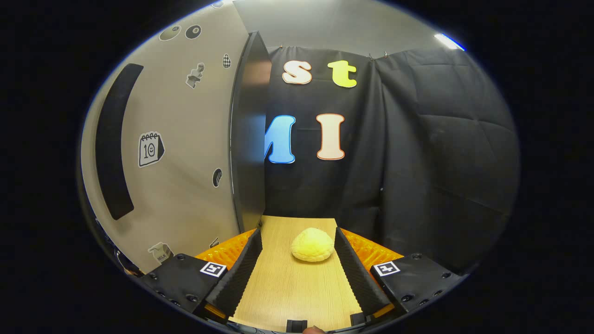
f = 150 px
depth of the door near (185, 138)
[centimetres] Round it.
I'd say 18 centimeters.
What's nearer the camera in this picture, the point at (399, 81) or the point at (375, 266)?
The point at (375, 266) sits closer.
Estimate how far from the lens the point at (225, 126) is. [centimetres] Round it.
Maybe 30 centimeters.
